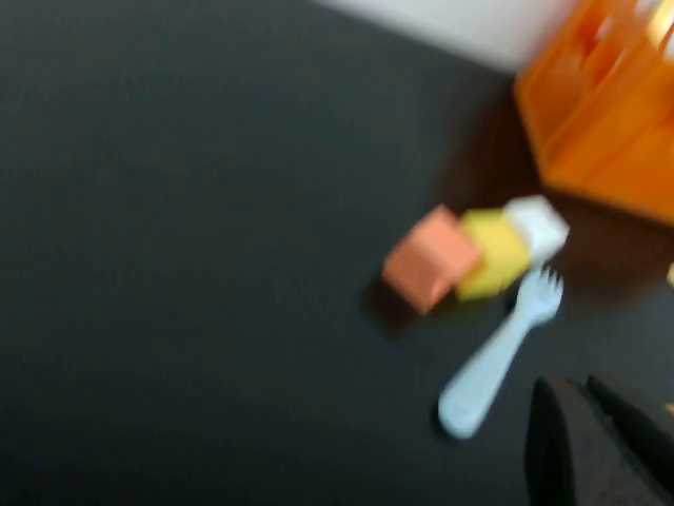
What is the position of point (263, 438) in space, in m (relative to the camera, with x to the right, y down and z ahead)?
(-0.032, 0.081, 0.293)

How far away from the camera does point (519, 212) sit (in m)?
0.430

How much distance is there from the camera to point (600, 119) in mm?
466

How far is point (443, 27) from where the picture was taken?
0.606m

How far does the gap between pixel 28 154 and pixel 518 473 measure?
31.0 centimetres

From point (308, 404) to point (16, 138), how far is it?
0.694 ft

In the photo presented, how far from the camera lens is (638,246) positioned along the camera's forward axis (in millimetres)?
519

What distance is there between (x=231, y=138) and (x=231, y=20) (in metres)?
0.137

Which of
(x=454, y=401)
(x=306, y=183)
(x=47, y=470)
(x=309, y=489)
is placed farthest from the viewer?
(x=306, y=183)

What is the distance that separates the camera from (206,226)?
1.172ft

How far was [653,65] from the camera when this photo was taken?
1.396 ft

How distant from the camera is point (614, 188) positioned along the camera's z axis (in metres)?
0.521

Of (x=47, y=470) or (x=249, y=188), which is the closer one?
(x=47, y=470)

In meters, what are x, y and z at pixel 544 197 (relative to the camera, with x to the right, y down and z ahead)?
(0.169, -0.051, 0.510)

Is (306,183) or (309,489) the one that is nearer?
(309,489)

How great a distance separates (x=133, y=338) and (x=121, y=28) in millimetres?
247

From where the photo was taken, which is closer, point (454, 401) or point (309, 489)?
point (309, 489)

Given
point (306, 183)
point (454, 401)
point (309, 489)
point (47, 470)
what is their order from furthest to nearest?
point (306, 183) > point (454, 401) > point (309, 489) > point (47, 470)

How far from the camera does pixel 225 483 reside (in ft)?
0.900

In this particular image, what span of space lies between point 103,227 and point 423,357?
0.613 feet

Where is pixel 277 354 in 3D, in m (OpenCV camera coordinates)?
(-0.028, 0.047, 0.323)

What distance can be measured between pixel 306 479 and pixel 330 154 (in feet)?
0.751

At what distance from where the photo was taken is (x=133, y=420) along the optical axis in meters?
0.275
